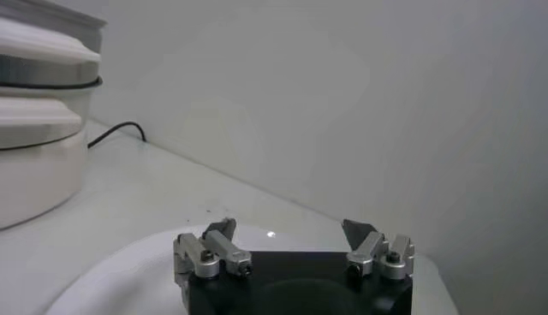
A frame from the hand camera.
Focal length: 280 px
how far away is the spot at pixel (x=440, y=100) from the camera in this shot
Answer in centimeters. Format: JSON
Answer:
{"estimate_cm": 44.5}
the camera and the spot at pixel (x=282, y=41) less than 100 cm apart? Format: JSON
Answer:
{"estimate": true}
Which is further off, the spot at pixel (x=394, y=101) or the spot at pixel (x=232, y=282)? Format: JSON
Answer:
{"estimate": "spot at pixel (x=394, y=101)"}
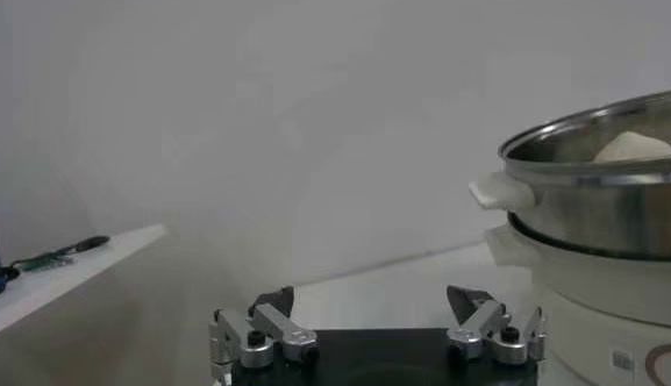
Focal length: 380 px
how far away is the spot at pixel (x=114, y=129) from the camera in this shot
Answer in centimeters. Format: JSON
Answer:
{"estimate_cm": 72.7}
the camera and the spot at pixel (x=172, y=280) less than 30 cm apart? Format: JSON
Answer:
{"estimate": false}
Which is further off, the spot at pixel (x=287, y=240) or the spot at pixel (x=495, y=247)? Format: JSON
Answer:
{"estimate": "spot at pixel (x=287, y=240)"}
